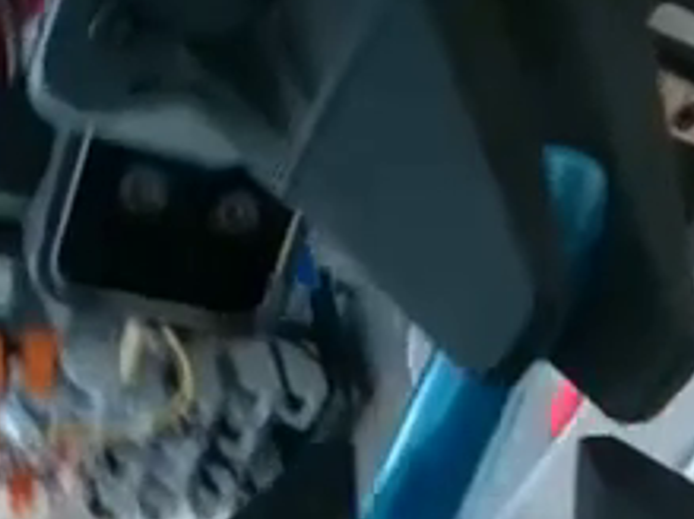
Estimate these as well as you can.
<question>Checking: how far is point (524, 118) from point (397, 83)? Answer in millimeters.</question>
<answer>13</answer>
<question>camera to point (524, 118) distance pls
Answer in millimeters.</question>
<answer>97</answer>
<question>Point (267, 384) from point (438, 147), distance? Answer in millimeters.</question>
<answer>3021</answer>
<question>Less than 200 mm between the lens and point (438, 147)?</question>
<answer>yes</answer>
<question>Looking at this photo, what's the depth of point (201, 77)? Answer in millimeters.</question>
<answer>129</answer>
